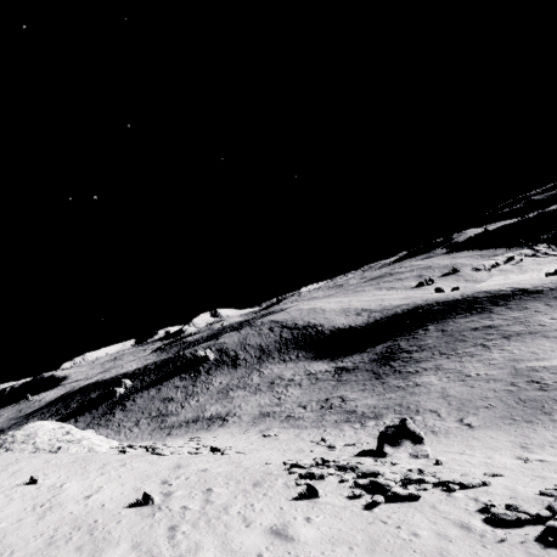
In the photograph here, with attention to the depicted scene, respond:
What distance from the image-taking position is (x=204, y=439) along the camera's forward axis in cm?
4566

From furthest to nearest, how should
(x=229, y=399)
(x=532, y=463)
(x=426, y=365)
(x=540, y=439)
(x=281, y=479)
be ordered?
(x=229, y=399) → (x=426, y=365) → (x=540, y=439) → (x=532, y=463) → (x=281, y=479)

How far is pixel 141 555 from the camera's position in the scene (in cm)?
1151

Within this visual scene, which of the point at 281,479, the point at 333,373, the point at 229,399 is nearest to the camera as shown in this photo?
the point at 281,479

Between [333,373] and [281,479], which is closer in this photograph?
[281,479]

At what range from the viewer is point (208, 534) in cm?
1249

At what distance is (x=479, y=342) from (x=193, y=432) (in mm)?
42359

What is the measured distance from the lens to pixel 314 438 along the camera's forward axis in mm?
34611

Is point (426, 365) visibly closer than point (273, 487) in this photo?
No

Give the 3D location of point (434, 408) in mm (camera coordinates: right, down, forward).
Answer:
(13901, 11759, 34627)

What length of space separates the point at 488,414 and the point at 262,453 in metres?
17.5

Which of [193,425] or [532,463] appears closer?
[532,463]

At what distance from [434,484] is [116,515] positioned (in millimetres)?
12929

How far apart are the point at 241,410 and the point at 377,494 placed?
49228mm

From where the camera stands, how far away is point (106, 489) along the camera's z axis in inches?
706

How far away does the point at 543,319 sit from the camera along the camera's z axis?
54.3 m

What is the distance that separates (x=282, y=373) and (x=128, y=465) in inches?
2266

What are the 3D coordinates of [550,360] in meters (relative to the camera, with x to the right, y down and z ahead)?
(26.49, 8.25, 38.15)

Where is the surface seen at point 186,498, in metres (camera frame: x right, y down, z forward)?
(-3.88, 9.35, 16.16)

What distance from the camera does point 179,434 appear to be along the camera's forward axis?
5882cm

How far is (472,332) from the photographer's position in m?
57.4

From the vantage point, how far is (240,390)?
7537 centimetres

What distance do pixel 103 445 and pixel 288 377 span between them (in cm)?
4670
